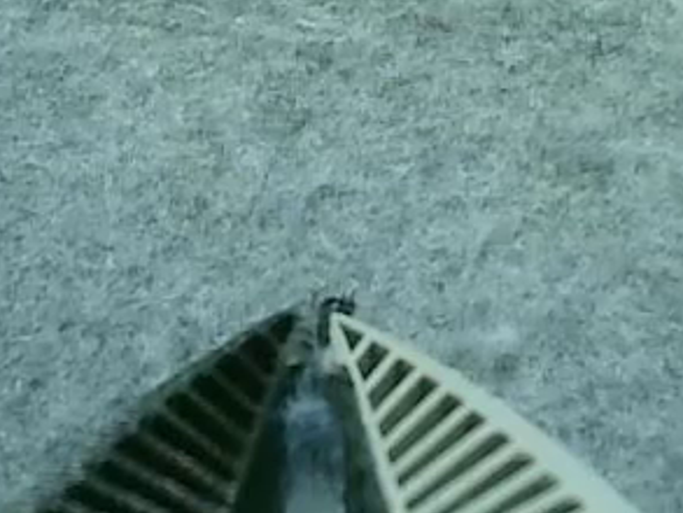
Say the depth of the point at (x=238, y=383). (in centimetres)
11.9 centimetres

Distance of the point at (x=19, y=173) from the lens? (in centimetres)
21.0 centimetres

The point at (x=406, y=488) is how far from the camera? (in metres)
0.101 metres

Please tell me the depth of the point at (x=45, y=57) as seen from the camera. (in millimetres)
219 millimetres

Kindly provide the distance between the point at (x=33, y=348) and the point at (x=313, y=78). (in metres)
0.072 metres

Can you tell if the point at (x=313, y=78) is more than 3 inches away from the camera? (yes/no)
yes

